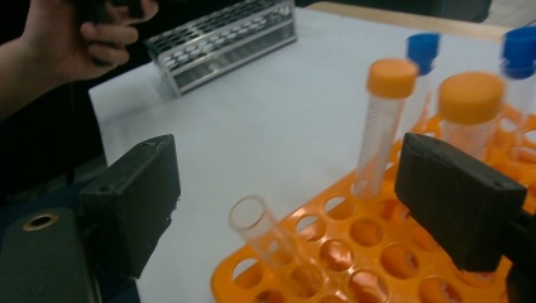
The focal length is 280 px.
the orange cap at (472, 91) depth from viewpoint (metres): 0.10
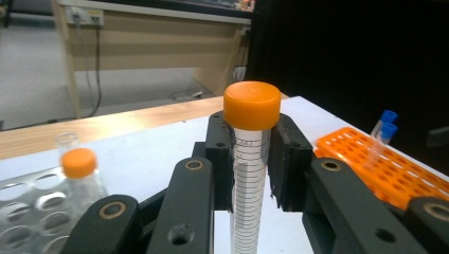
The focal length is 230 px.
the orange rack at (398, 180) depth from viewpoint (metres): 0.35
